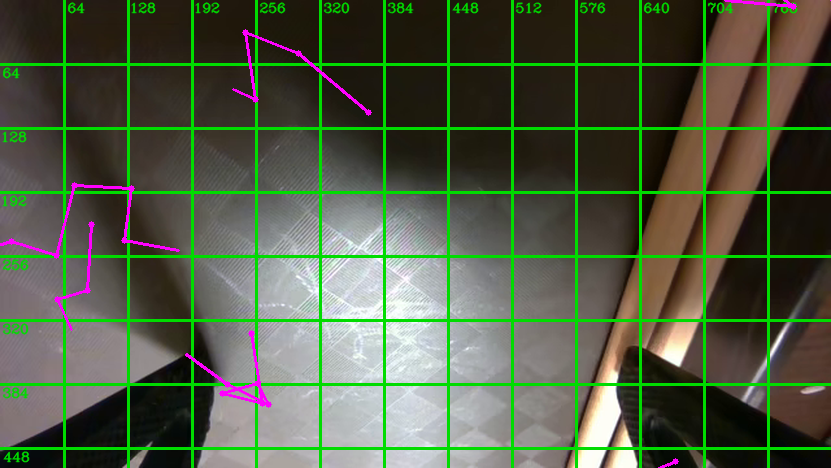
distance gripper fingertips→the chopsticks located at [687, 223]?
6.8 centimetres
